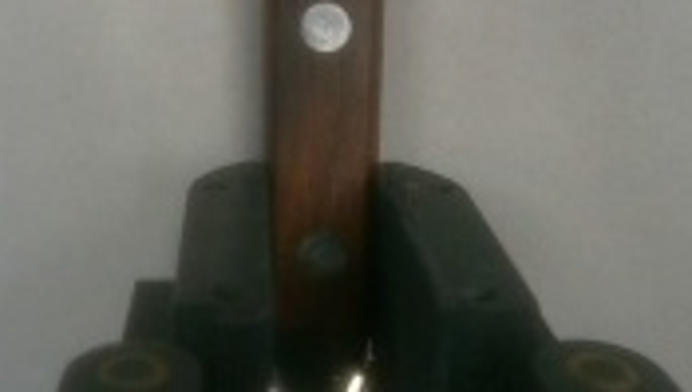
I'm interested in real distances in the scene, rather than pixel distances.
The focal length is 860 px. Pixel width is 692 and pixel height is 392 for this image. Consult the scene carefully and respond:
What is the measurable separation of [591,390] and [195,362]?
30 millimetres

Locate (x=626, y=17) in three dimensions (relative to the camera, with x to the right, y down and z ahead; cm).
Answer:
(3.7, -2.4, 12.0)

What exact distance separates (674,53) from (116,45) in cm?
7.5

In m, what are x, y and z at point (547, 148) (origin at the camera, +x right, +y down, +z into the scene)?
(0.027, -0.006, 0.119)

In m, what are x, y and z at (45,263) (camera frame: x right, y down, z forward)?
(-0.040, 0.009, 0.111)

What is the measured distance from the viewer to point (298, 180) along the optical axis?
0.282 ft

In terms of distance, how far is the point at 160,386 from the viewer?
0.064 meters

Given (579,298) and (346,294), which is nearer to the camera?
(346,294)

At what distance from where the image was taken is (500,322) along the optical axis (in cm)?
7.1

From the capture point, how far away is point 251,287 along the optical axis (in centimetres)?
7.3

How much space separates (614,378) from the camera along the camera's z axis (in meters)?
0.069

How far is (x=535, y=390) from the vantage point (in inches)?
2.66

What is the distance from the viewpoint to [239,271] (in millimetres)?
76

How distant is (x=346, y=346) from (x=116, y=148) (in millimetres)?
44

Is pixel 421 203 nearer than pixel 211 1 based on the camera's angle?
Yes

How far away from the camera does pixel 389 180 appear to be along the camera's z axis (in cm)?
9.1

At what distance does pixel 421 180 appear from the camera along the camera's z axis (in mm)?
92

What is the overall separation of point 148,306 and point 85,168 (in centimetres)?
3.7

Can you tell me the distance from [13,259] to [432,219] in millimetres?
59
